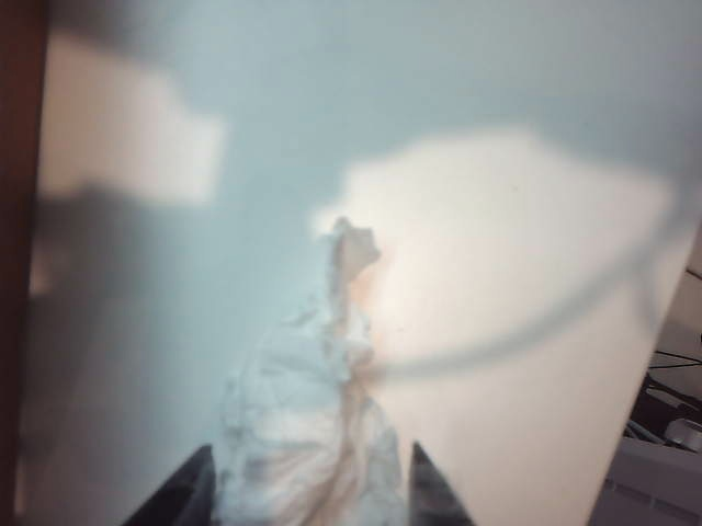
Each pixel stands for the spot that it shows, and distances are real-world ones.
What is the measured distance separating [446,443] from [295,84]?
107 millimetres

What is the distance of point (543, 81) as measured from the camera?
151 mm

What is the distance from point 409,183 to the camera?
14.1 cm

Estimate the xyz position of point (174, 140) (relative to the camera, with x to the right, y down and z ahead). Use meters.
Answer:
(-0.049, -0.033, 0.132)

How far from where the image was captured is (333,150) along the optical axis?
13.8 centimetres

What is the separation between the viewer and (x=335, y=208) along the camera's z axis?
0.14m

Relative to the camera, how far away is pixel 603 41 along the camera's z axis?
0.16 meters

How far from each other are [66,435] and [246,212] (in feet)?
0.23

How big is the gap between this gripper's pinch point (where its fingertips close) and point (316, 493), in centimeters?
1.0

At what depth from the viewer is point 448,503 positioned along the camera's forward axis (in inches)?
3.15

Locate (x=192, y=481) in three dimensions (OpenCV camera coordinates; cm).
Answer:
(-2.8, 3.6, 8.3)

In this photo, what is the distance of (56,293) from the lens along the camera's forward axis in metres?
0.12

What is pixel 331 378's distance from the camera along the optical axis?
0.356 feet

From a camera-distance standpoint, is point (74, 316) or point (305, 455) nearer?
point (305, 455)

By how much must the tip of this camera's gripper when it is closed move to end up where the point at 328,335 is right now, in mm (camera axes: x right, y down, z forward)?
(2, -22, 17)

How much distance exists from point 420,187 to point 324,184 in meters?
0.03

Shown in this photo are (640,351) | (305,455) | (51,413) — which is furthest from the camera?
(640,351)

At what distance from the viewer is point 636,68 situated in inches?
6.15

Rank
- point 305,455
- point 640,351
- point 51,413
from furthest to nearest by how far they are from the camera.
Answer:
point 640,351 → point 51,413 → point 305,455

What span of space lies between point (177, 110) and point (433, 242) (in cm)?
7.8

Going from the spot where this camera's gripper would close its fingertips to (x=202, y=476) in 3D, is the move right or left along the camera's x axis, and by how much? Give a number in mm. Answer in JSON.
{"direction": "left", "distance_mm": 18}

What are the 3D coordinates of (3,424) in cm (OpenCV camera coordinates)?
(-8.3, 3.7, 11.6)

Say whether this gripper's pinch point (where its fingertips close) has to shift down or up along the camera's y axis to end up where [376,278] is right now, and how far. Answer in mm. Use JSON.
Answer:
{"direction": "up", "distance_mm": 34}

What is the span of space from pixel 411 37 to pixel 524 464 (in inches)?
4.92

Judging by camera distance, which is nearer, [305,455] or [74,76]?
[305,455]
